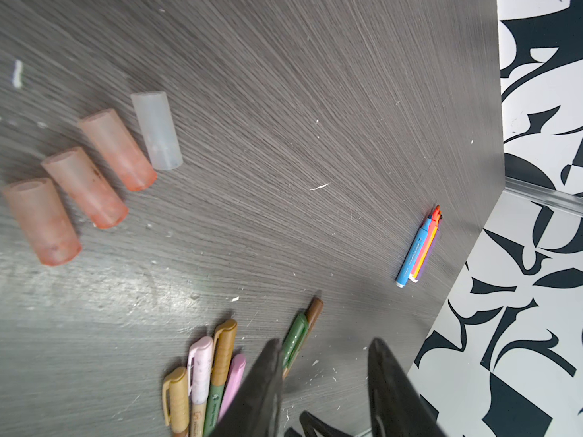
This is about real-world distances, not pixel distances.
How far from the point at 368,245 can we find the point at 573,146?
21.57 inches

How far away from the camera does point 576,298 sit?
590mm

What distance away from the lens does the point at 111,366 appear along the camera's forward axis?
0.629ft

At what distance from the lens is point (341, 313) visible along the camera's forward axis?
36.1 cm

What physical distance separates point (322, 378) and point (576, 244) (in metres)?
0.743

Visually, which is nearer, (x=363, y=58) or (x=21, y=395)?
(x=21, y=395)

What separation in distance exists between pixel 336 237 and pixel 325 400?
0.289 meters

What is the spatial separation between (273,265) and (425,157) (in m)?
0.258

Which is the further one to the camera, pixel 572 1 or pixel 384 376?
pixel 572 1

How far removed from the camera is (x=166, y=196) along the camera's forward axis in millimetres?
170

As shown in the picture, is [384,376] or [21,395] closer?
[384,376]

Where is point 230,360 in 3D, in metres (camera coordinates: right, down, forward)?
(-0.051, 0.114, 0.243)

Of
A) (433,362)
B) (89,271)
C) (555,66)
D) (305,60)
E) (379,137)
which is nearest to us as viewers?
(89,271)

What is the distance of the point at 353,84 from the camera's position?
223 mm

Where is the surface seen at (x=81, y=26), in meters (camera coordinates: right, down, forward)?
(-0.090, -0.078, 0.122)

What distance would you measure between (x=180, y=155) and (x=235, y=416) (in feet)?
0.413

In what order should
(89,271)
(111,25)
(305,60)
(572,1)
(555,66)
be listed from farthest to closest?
(555,66) → (572,1) → (305,60) → (89,271) → (111,25)

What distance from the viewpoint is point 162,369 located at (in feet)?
0.714

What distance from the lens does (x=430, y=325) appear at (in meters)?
0.704

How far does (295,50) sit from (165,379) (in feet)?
0.808

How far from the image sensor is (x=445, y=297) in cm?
69.7

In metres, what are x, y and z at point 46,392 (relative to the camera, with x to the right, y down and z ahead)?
(-0.138, 0.092, 0.174)

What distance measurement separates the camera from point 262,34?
0.165 m
